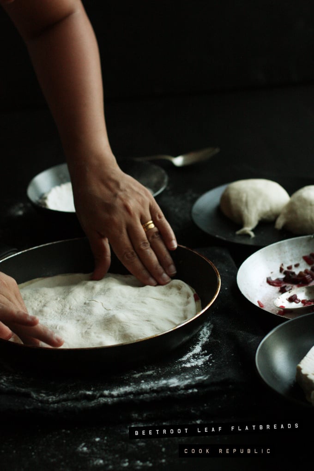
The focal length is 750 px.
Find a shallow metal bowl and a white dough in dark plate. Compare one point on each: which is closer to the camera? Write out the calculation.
Shallow metal bowl: at (63, 176), depth ≈ 108.6 cm
White dough in dark plate: at (252, 202), depth ≈ 94.9 cm
Comparison: 94.9 < 108.6
Answer: white dough in dark plate
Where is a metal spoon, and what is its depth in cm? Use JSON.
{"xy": [184, 157], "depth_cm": 122.4}
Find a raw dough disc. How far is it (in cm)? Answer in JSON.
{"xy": [107, 307], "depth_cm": 77.8}
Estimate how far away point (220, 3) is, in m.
1.53
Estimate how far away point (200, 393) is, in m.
0.69
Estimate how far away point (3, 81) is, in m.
1.62
